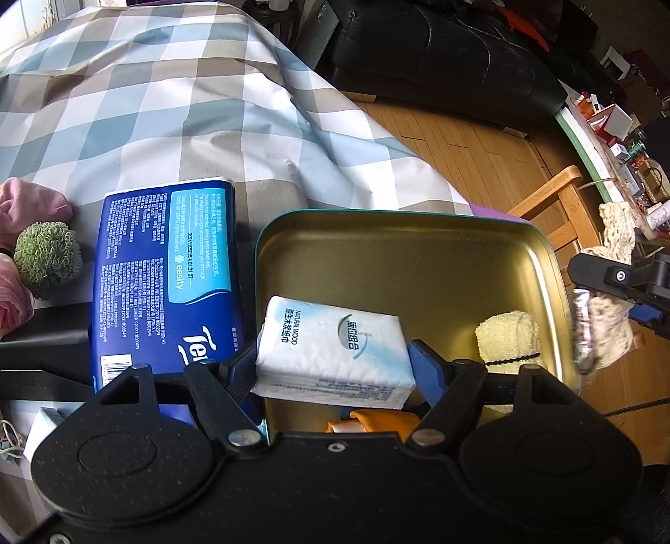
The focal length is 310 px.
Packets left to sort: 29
Prompt: What's the camera depth reading for pixel 551,290? [cm] Tell me briefly.
Response: Somewhere near 28.4 centimetres.

Prompt: Figure out whether the white tissue pack at 335,347 or the checked tablecloth at 168,105 is nearer the camera. Tell me briefly.
Response: It looks like the white tissue pack is nearer.

Prompt: Is the gold tin tray at 419,247 or the rolled cream towel at 509,339 the nearer one? Tell me briefly.
Response: The rolled cream towel, I think.

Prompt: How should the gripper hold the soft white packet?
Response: Squeeze it gently across its sides, just enough to keep it from slipping, so the soft pack doesn't get crushed.

Prompt: Depth of the blue tissue package at 168,268 from the viewer? [cm] Tell me briefly.
Response: The depth is 16.1 centimetres.

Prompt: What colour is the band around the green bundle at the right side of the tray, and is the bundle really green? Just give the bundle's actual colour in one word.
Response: Yellow

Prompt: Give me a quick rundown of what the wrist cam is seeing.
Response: A black two-finger gripper is over a table with a checked cloth, with a white packet between its fingers. Below it is a shiny metal tray that also holds a pale yellow bundle with a dark band and something orange. A blue package sits to the left, and a black sofa and wooden floor are in the background.

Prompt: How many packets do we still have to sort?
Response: There are 29 packets left to sort.

